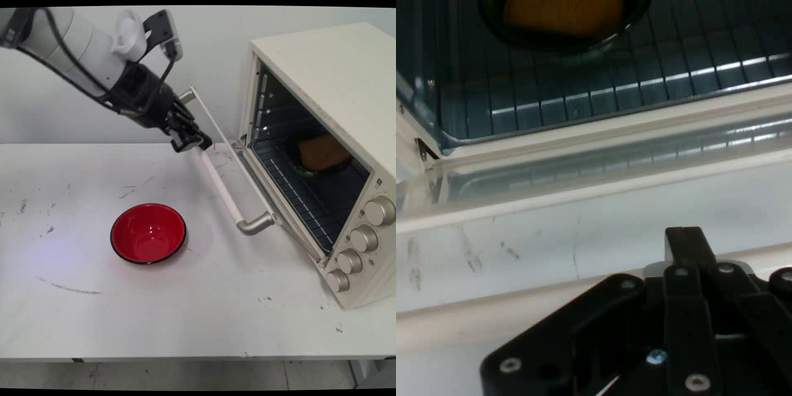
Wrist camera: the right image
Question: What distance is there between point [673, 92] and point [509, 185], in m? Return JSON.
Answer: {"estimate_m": 0.181}

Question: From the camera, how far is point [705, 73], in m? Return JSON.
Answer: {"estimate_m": 0.478}

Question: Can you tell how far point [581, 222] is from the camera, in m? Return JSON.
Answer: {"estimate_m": 0.486}

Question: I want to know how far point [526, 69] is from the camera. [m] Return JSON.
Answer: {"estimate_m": 0.507}

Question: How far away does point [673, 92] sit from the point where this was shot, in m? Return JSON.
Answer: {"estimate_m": 0.480}

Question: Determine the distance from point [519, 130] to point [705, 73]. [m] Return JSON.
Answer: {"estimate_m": 0.186}

